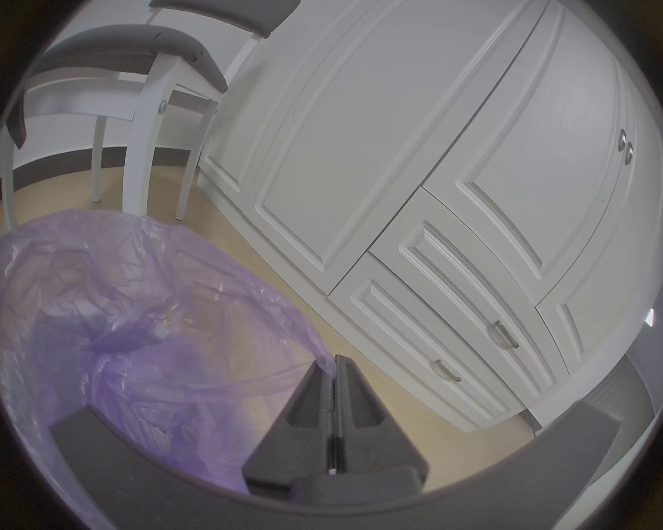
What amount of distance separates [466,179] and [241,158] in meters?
0.64

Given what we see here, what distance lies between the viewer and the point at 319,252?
0.47 metres

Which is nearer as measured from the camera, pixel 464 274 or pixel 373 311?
pixel 464 274

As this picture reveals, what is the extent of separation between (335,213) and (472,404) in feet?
2.40

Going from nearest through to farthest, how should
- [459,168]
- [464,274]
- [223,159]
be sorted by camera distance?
[459,168], [464,274], [223,159]

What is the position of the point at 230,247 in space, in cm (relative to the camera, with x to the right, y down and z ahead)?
(-32.9, -5.8, 53.7)

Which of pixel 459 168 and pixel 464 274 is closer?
pixel 459 168

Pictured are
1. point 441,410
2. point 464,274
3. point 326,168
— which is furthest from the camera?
point 441,410

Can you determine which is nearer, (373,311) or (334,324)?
(373,311)

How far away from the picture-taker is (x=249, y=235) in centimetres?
58.3

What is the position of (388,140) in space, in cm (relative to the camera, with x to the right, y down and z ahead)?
(12.3, -26.6, 32.7)

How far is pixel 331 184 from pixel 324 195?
32mm

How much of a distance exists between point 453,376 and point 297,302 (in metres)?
0.50

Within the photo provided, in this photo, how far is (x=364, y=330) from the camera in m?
0.48

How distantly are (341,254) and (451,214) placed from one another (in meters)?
0.27

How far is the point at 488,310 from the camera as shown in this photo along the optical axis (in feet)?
1.06

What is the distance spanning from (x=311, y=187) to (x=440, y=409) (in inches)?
32.07

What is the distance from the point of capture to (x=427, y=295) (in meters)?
0.38

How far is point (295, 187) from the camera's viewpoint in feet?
1.48

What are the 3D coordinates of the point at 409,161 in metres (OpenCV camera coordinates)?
(0.162, -0.216, 0.324)

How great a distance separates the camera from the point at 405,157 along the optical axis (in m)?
0.32

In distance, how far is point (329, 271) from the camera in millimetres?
476

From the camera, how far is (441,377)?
41.6 centimetres
